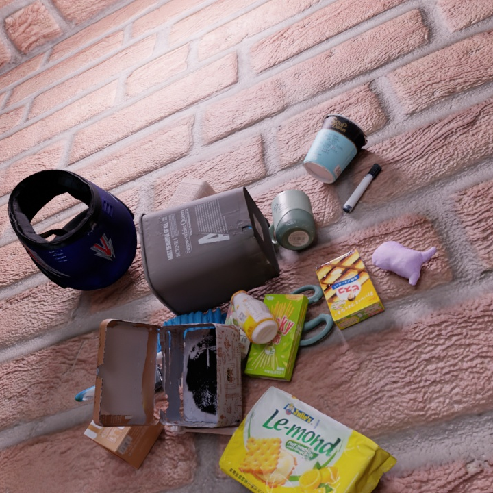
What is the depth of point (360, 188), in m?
1.284
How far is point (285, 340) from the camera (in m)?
1.113
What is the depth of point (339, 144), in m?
1.301
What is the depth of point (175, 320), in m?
1.163
